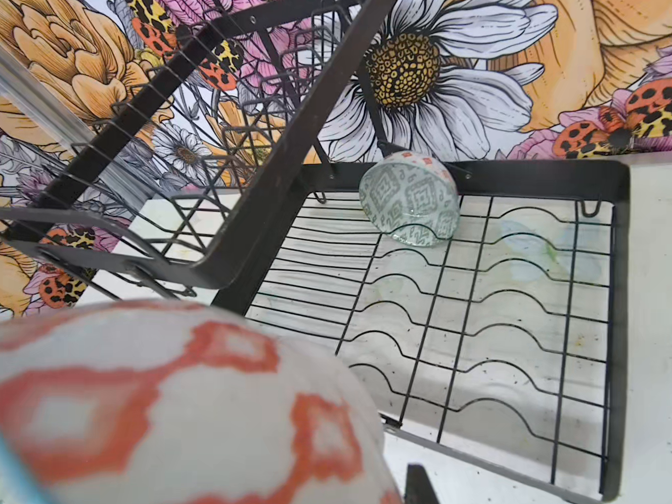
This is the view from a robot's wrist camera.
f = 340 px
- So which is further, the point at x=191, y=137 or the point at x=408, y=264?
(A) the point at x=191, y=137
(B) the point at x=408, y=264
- A
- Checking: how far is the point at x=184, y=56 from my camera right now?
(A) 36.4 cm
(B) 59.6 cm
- A
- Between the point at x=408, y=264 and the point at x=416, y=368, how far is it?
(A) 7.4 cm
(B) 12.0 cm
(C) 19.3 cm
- B
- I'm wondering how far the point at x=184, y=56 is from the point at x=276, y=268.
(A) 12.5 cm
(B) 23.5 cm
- B
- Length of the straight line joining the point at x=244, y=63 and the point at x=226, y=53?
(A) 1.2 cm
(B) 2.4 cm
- B
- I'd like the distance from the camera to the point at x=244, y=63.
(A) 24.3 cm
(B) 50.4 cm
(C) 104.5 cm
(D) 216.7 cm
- B
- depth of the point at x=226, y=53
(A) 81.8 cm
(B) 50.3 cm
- B
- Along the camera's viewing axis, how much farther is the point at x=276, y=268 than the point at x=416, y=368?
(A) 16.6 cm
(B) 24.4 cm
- A
